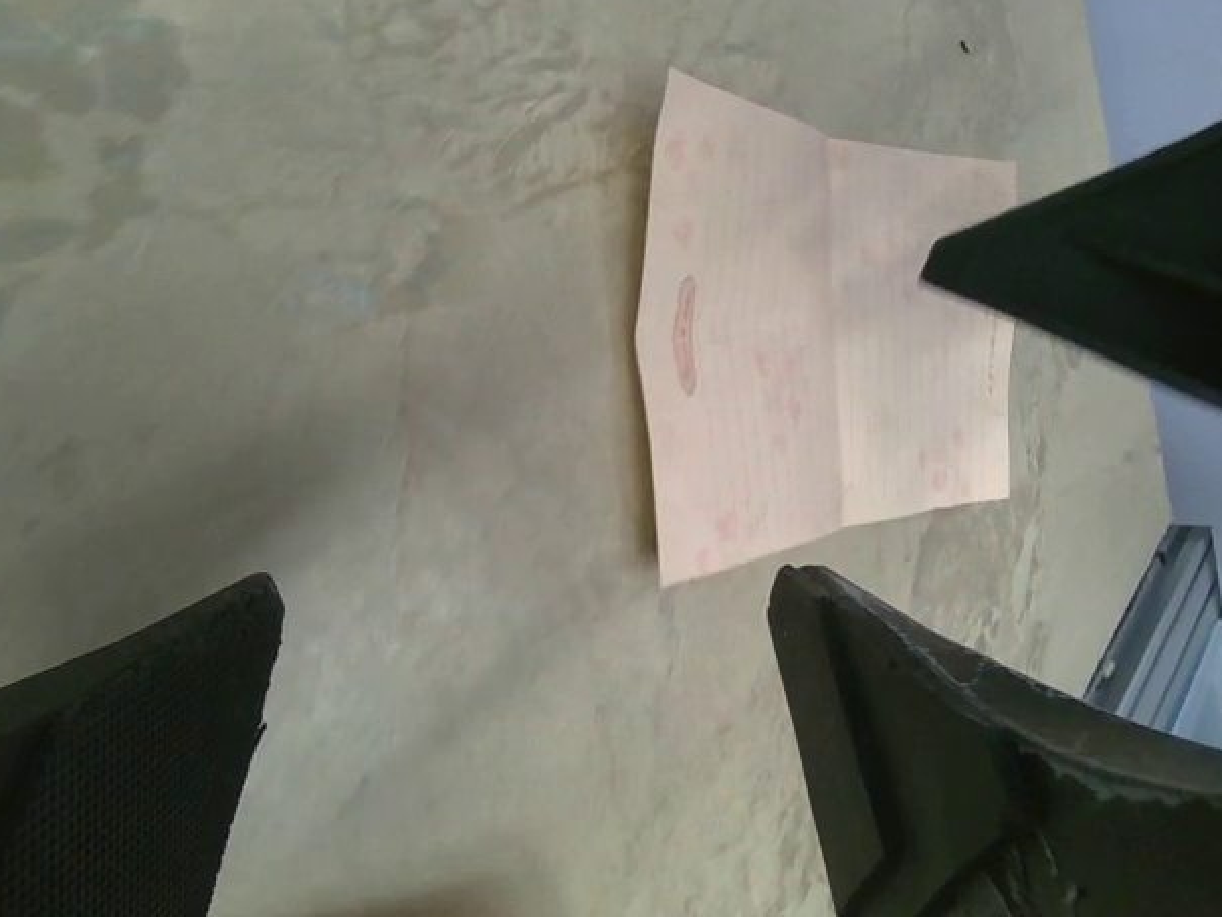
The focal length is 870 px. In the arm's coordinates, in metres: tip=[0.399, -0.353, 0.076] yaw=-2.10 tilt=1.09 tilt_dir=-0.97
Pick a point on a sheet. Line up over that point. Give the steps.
Sheet: at (821, 366)
Spot straight below the gripper: (372, 564)
Offset right in the image ≈ 0.172 m
Offset up in the image ≈ 0.066 m
Image right, in the arm's axes = (cos(yaw), sin(yaw)) = (cos(-2.10), sin(-2.10)) = (-0.505, -0.863)
Image up, in the arm's axes = (-sin(yaw), cos(yaw)) = (0.863, -0.505)
Move = offset right * image right + offset up * image up = 0.172 * (-0.505, -0.863) + 0.066 * (0.863, -0.505) = (-0.030, -0.182) m
Target = tip + move = (0.399, -0.353) + (-0.030, -0.182) = (0.369, -0.535) m
Distance to move = sqrt((-0.030)^2 + (-0.182)^2) = 0.184 m
Lined up already (within 0.02 m)? 0.184 >= 0.02, so no
